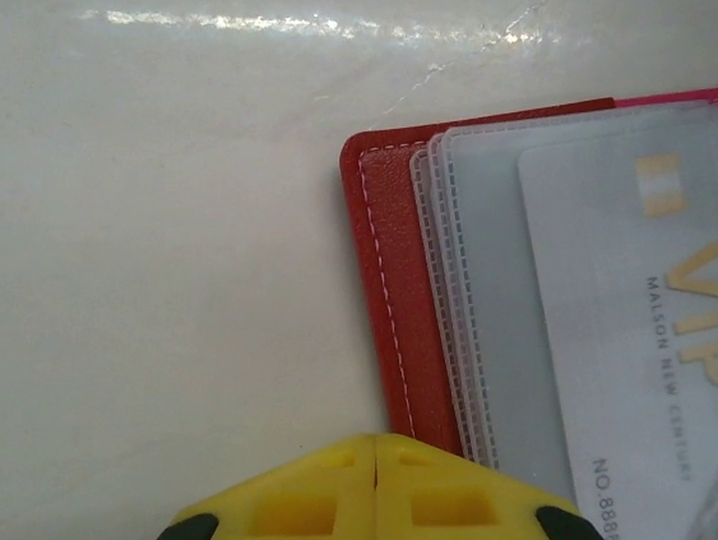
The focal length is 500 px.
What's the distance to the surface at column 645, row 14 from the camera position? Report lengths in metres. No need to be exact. 0.11 metres
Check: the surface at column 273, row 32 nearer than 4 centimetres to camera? no
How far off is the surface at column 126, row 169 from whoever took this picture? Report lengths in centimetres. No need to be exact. 9 centimetres
